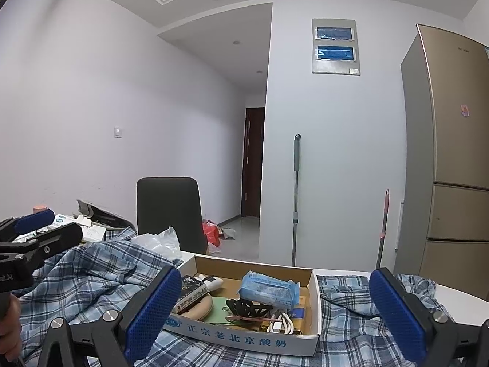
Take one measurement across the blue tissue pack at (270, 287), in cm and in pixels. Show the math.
Actual size ≈ 3.7 cm
Endpoints: (266, 304), (273, 277)
Apparent size = √((273 - 266)² + (304 - 277)²) = 28 px
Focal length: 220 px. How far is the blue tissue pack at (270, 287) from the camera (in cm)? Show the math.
Depth = focal length · actual size / apparent size = 220 · 3.7 / 28 = 29.1 cm
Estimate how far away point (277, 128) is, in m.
1.437
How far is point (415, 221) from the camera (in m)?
1.028
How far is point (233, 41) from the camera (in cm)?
206.1
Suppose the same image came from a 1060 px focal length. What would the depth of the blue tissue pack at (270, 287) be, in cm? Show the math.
Depth = focal length · actual size / apparent size = 1060 · 3.7 / 28 = 140.1 cm
